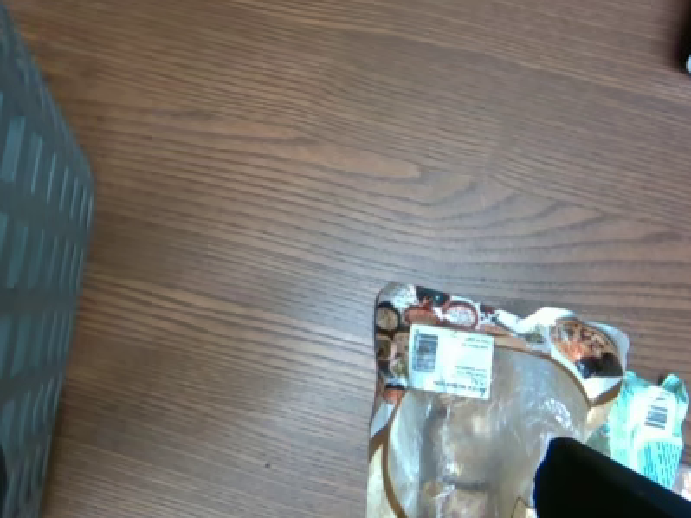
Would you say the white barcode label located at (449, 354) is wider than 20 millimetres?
Yes.
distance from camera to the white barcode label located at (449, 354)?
34.1 centimetres.
